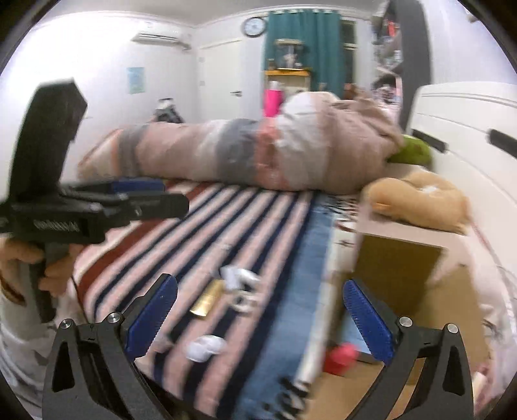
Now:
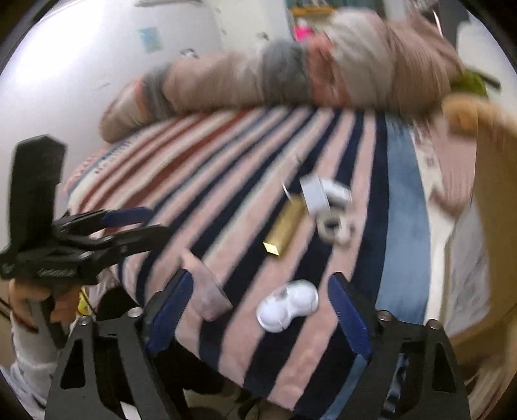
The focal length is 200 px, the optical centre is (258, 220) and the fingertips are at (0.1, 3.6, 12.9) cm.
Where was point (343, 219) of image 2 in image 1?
[248, 297]
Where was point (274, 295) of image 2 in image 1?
[198, 341]
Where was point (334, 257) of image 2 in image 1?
[239, 322]
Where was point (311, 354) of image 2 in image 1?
[220, 379]
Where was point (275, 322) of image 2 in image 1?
[199, 357]
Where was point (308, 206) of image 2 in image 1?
[227, 286]
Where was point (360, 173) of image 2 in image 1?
[274, 259]
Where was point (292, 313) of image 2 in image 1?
[209, 353]
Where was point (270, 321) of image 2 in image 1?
[196, 356]
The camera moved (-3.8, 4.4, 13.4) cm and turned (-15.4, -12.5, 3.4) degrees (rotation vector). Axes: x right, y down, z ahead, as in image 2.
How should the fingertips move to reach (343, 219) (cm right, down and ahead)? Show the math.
Match in image 1: (248, 297)
Lens distortion: too large to triangulate
Depth ≈ 22.2 cm
Right of the camera ≈ 10.2 cm
Down from the camera ≈ -0.1 cm
From the fingertips = (right, down, depth) − fingertips = (10.2, -0.1, 22.2) − (0.1, 3.6, 12.9) = (10.1, -3.7, 9.3) cm
Between the fingers? no
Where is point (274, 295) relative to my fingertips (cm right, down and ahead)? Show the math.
Match in image 1: (198, 341)
Lens distortion: too large to triangulate
Depth ≈ 18.4 cm
Right of the camera ≈ 1.6 cm
Down from the camera ≈ 7.3 cm
From the fingertips = (right, down, depth) − fingertips = (1.6, 7.3, 18.4) − (0.1, 3.6, 12.9) = (1.5, 3.7, 5.5) cm
Between the fingers? no
